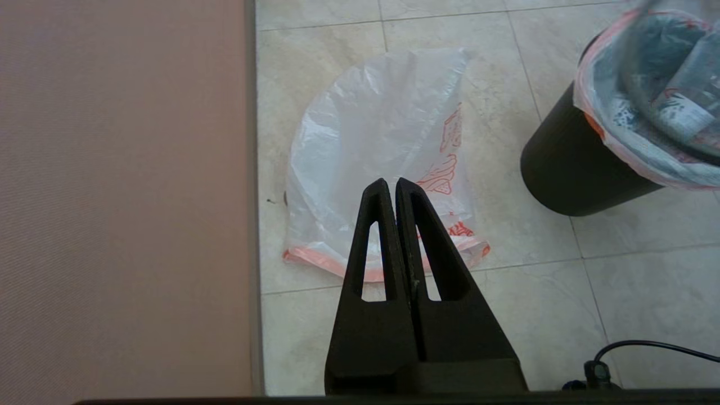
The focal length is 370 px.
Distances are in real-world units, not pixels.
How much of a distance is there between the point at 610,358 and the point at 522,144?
17.41 inches

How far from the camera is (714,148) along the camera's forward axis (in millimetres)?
462

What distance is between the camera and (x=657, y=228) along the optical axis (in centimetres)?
71.3

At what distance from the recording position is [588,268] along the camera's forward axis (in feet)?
2.27

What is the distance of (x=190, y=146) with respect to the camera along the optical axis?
439mm

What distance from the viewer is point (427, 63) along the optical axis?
459 millimetres

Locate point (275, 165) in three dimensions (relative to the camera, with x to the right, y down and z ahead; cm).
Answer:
(-17.3, -8.4, 76.7)

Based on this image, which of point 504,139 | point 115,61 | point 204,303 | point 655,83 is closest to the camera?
point 115,61

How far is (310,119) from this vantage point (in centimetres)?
61.1

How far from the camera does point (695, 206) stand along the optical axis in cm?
72.5

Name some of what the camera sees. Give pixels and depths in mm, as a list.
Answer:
- bin (562,174): 624 mm

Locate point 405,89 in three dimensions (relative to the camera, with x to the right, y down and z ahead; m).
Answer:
(0.063, -0.157, 0.493)

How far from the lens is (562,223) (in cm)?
72.2

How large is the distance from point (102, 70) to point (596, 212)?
0.82 m

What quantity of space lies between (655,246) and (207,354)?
0.81m

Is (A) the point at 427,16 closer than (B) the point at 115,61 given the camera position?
No

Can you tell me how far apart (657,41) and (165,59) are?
691 mm

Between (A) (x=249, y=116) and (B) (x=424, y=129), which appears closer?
(B) (x=424, y=129)
